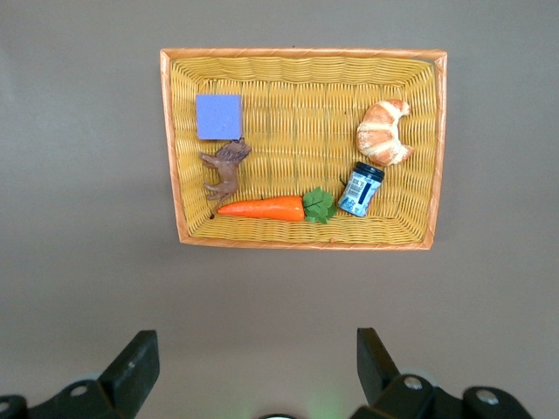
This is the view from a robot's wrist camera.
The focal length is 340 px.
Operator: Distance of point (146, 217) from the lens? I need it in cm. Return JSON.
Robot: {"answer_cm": 58}
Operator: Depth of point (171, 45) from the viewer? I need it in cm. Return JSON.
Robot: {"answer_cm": 51}
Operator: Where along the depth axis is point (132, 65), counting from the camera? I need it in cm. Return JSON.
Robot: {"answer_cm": 52}
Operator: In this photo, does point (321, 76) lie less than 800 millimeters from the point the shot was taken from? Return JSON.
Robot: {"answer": true}
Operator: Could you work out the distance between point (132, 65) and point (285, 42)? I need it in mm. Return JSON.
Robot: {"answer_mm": 240}
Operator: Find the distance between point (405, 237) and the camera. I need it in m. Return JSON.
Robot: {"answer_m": 0.53}
